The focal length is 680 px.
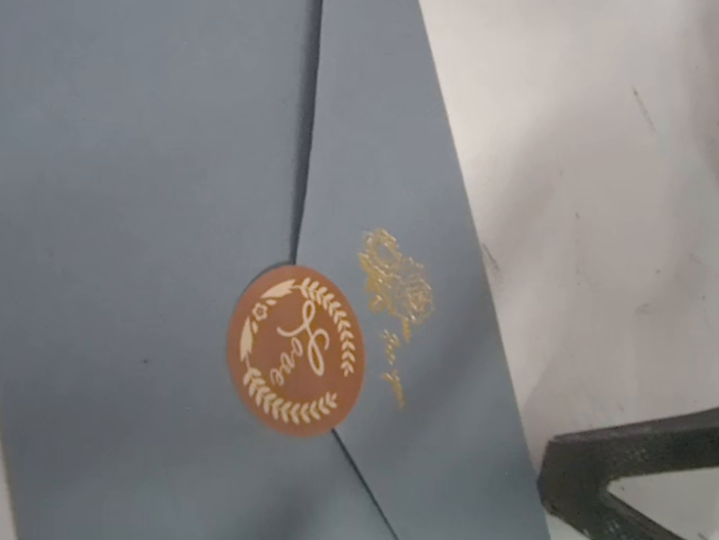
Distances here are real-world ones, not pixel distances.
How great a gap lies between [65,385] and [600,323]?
148 millimetres

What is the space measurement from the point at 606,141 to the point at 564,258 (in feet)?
0.161

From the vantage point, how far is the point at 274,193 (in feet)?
0.454

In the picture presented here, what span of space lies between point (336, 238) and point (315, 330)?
2.0cm

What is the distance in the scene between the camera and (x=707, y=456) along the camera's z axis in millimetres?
161

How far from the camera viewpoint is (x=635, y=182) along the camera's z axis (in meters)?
0.230

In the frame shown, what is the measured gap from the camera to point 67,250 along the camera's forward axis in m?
0.110

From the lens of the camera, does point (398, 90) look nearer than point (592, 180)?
Yes

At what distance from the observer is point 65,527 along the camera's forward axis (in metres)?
0.103

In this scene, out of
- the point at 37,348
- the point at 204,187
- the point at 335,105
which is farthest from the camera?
the point at 335,105

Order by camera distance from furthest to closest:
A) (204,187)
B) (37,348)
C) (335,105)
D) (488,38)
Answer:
(488,38), (335,105), (204,187), (37,348)

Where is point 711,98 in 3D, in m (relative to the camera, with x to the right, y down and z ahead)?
(0.133, -0.062, 0.277)

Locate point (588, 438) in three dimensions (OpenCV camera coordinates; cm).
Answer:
(5.1, 3.6, 16.4)

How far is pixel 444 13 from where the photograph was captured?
185mm

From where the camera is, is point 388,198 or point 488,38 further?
point 488,38

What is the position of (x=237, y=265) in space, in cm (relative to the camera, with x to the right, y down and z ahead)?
(-2.4, -0.1, 13.0)

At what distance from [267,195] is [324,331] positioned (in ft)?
0.092

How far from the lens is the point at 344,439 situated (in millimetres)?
137

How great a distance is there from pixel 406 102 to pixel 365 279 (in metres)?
0.045

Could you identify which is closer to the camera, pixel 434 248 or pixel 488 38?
pixel 434 248

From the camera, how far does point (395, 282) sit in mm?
154

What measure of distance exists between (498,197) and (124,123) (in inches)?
3.97

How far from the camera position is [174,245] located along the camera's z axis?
12.2cm
